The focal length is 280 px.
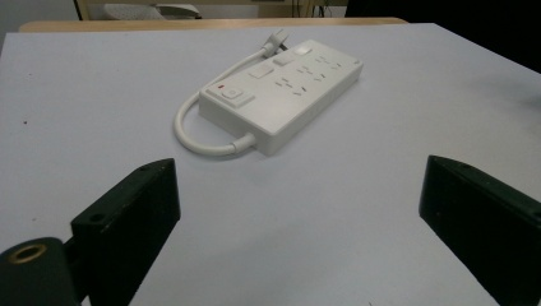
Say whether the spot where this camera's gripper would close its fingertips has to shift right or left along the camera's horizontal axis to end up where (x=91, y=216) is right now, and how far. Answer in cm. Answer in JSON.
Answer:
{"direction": "left", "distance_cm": 5.1}

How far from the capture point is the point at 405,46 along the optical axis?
507 millimetres

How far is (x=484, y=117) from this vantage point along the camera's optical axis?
14.03 inches

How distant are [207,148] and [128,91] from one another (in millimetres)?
121

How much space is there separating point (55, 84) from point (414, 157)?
1.178 feet

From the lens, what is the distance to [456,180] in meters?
0.080

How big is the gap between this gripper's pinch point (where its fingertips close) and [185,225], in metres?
0.103

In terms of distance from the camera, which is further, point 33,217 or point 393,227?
point 393,227

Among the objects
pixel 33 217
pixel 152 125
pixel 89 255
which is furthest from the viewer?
pixel 152 125

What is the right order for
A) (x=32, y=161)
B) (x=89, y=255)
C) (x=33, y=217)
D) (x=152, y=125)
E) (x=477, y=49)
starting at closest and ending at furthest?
(x=89, y=255) → (x=33, y=217) → (x=32, y=161) → (x=152, y=125) → (x=477, y=49)

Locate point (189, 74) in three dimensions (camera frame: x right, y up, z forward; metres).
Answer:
(-0.094, 0.091, 0.319)

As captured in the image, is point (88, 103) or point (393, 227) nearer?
point (393, 227)

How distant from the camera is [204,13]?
2.138 metres

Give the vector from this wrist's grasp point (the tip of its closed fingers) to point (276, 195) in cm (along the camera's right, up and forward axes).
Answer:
(-0.5, -2.5, 9.8)

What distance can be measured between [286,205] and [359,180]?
73 mm

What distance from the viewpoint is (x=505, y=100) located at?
408 millimetres

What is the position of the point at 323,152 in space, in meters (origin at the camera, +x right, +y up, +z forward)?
(0.049, 0.001, 0.257)

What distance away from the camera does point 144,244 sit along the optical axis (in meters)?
0.076

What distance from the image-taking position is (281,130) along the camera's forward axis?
9.24 inches

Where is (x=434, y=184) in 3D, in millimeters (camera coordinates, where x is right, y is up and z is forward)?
(53, -10, 89)

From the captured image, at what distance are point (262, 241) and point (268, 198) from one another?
36mm

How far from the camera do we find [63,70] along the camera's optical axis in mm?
286

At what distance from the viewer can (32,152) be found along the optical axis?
0.673 ft

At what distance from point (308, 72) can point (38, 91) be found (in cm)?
26.8

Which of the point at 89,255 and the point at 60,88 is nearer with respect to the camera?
the point at 89,255

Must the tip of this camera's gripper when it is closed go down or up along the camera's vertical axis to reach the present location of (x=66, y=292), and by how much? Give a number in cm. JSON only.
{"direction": "down", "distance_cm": 1.6}

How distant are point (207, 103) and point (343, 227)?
158mm
